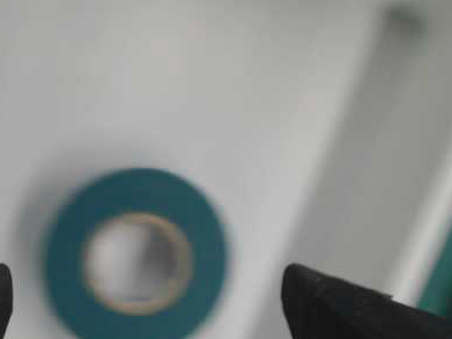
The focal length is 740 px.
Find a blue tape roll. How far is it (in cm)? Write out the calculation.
Position in the image: (158, 193)
Opposite edges: (69, 327), (202, 195)
Span in pixels = sqrt((202 - 69)**2 + (327 - 195)**2) = 187 px
True span ~ 7.0 cm
Depth = focal length * true span / span in pixels = 740 * 7.0 / 187 = 27.7 cm
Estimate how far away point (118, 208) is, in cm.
27.3
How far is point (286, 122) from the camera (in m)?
0.292
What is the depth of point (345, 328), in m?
0.127
